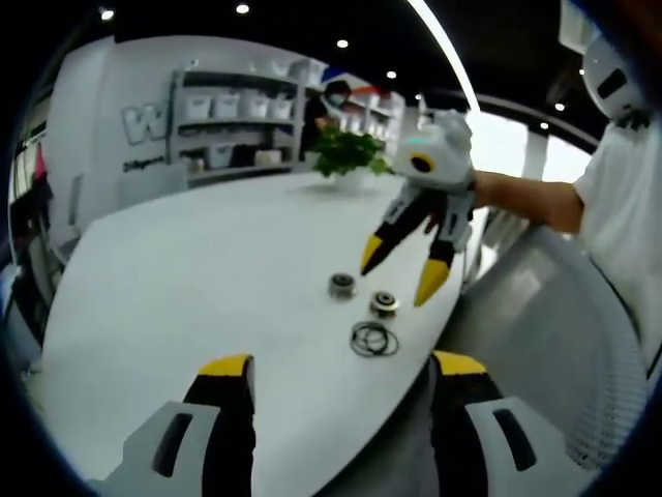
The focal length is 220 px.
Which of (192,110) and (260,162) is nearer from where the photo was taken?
(192,110)

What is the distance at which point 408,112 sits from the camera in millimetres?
4292

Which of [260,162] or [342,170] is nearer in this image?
[342,170]

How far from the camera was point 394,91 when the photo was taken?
3.73 meters

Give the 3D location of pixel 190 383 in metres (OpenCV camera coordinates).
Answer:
(-0.154, 0.135, 0.165)

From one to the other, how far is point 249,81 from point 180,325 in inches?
102.77

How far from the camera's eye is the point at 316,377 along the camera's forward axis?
20.4 cm

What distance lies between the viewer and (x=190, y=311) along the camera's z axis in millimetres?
257

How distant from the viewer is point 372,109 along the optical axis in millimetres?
3122

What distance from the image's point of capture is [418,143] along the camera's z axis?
182mm

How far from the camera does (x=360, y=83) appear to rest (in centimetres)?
318.2

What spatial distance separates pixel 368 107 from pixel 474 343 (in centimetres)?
378.0

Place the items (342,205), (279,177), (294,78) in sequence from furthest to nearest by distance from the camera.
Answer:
(294,78) → (279,177) → (342,205)

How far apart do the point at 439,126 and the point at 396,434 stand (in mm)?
305

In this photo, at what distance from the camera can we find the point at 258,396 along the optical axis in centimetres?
17.4

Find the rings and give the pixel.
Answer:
(372, 338)

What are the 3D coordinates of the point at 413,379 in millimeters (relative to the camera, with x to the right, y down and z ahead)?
(85, 138, 206)

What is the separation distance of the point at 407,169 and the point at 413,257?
285 mm
